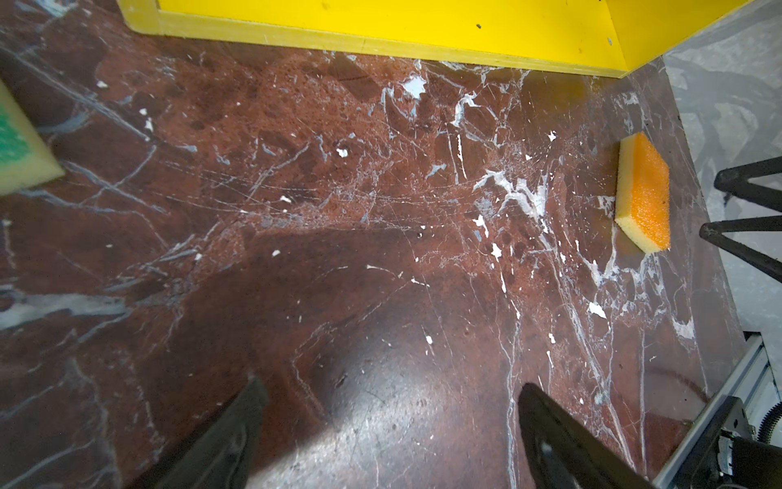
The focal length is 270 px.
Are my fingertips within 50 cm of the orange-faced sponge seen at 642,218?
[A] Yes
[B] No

A

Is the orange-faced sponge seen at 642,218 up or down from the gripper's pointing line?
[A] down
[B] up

A

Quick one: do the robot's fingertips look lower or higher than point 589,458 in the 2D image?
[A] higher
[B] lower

A

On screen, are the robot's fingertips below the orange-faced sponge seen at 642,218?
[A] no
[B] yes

B

